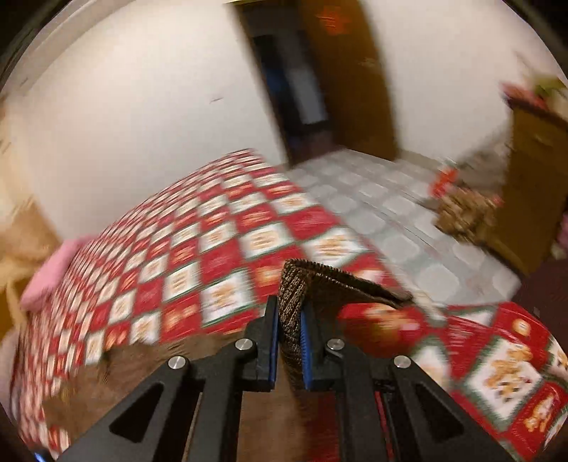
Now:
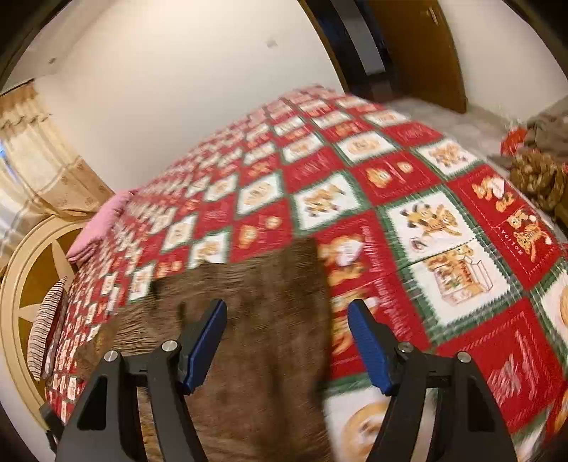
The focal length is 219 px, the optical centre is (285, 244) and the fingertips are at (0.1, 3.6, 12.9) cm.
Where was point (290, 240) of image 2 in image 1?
[199, 329]
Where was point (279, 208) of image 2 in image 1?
[193, 299]
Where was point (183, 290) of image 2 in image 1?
[128, 360]
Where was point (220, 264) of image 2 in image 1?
[152, 344]
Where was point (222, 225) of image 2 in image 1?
[153, 307]
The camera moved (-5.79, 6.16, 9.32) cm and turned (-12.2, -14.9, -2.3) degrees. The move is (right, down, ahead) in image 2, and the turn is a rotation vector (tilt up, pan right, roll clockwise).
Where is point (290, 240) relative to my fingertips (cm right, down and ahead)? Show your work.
Same point in image 1: (199, 329)
Lens distortion: too large to triangulate
Depth: about 24.3 cm
Right of the camera = (x - centre x) * depth / focal length = (290 - 285) * 24.3 / 219 = 0.6 cm
Down from the camera = (y - centre y) * depth / focal length = (240 - 244) * 24.3 / 219 = -0.4 cm
From the fingertips = (right, down, depth) - fingertips = (0.6, -0.4, 24.3) - (0.1, 3.6, 12.9) = (0.5, -4.0, 11.4) cm
Between the fingers? no
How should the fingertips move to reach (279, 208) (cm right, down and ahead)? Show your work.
Same point in image 1: (193, 299)
Lens distortion: too large to triangulate
Depth: about 29.5 cm
Right of the camera: about -0.9 cm
Down from the camera: about -5.0 cm
From the fingertips = (right, down, depth) - fingertips = (-0.9, -5.0, 29.5) - (0.1, 3.6, 12.9) = (-1.0, -8.6, 16.6) cm
Between the fingers? no
